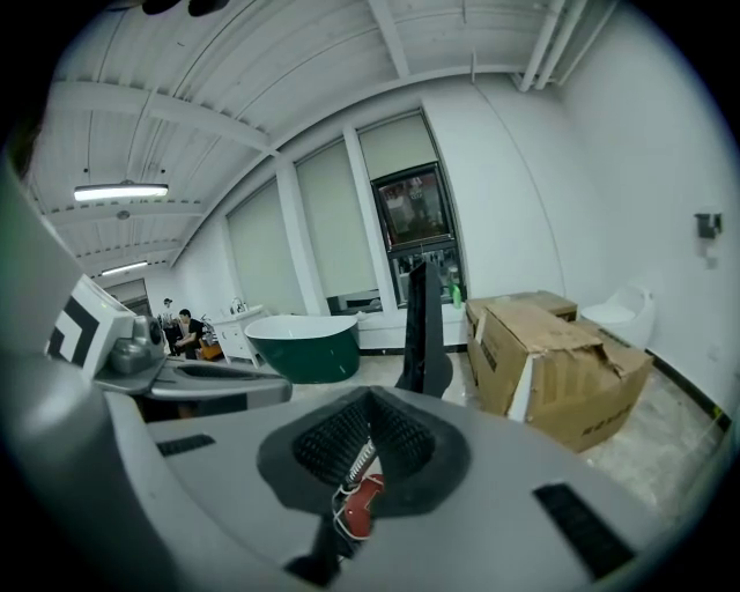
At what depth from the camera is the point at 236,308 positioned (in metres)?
2.48

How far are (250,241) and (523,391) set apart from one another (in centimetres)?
326.1

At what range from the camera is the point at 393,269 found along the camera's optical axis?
6.226 ft

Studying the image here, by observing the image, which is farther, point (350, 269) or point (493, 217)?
point (350, 269)

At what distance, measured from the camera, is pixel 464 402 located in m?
0.98

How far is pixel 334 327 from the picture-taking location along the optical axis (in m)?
1.73

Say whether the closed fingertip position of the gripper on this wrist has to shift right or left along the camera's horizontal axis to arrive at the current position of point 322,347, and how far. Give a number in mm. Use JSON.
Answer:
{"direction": "left", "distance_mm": 411}

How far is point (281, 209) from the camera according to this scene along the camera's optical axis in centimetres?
201.0

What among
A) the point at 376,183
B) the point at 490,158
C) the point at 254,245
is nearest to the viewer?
the point at 490,158

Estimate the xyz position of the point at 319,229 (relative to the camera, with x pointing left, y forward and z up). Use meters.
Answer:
(0.607, 1.921, 0.819)

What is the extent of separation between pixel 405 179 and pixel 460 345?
1.77 meters

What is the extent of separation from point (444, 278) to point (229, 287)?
3280 mm

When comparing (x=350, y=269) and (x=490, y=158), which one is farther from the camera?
(x=350, y=269)

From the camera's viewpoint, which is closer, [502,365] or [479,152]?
[502,365]

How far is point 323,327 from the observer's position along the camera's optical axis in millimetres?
1776

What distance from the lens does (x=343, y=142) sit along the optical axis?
1568 mm

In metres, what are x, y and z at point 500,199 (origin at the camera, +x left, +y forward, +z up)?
(-1.050, 1.121, 0.817)

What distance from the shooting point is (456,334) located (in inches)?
60.47

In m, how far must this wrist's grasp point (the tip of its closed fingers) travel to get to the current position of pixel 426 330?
0.10

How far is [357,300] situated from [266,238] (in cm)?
158.9

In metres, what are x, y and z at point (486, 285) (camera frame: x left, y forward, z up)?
(-0.972, 1.324, 0.122)

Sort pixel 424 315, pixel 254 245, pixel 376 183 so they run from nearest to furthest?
pixel 424 315 → pixel 376 183 → pixel 254 245

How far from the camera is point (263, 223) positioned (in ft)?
7.09

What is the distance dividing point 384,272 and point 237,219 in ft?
8.78

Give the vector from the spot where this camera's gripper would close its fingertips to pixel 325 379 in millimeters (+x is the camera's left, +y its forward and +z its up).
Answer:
(429, 1436, -712)

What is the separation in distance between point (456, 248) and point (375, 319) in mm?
1104

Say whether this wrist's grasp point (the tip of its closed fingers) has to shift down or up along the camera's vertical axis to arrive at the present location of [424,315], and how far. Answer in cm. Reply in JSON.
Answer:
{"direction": "up", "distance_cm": 3.5}
